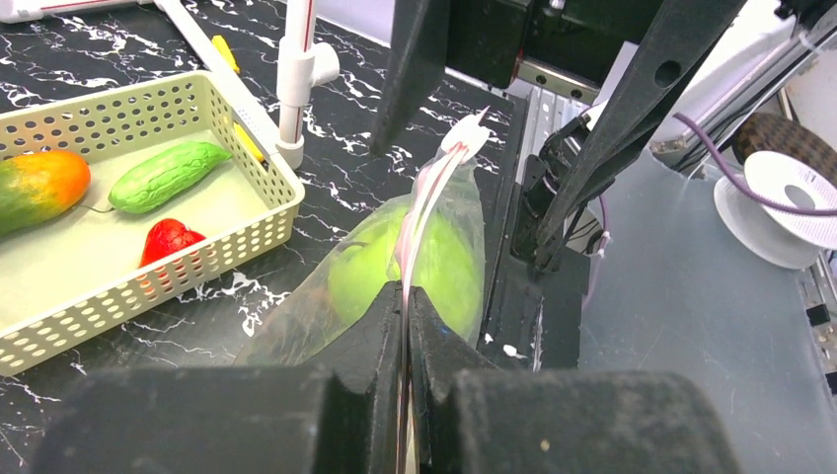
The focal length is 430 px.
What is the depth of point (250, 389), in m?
0.032
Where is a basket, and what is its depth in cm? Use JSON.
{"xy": [74, 283], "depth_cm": 39.6}
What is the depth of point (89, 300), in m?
0.328
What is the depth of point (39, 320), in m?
0.305
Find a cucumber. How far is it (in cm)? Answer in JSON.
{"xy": [167, 175], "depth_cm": 44.0}
